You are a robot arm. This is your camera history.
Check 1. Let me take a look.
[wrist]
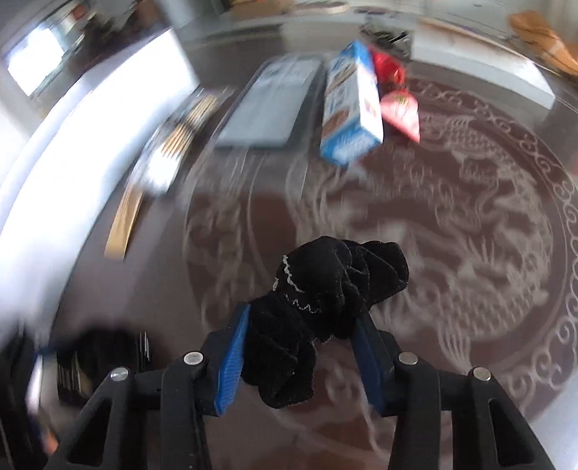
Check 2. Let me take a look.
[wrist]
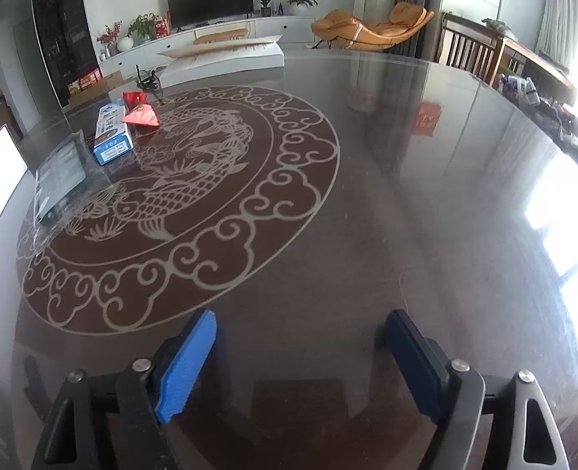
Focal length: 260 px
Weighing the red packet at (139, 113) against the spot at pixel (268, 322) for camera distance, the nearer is the spot at pixel (268, 322).
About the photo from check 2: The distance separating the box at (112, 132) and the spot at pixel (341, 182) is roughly 248mm.
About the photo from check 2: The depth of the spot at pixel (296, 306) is 129mm.
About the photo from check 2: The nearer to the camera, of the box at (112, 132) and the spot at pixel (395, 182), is the spot at pixel (395, 182).
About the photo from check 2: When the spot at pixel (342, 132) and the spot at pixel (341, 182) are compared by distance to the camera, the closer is the spot at pixel (341, 182).
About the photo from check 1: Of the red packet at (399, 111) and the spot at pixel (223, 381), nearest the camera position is the spot at pixel (223, 381).
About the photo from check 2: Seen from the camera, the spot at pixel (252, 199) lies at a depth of 175mm.
